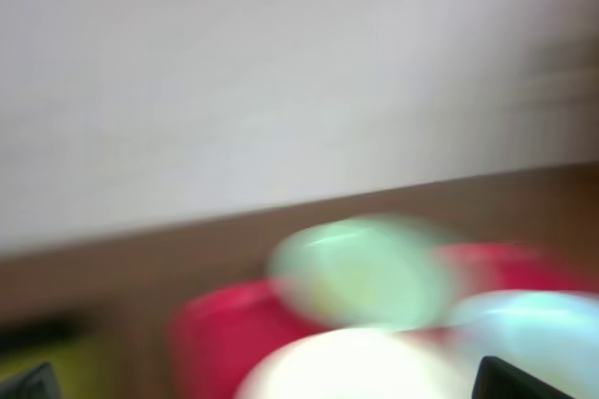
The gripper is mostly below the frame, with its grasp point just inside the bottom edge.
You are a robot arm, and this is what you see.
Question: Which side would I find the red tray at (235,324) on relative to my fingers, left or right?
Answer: The red tray at (235,324)? left.

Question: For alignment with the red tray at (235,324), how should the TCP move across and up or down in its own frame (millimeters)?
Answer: You'd move 33 mm left and 184 mm down.

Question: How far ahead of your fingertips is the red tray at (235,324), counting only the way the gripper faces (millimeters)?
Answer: Looks like 254 mm.

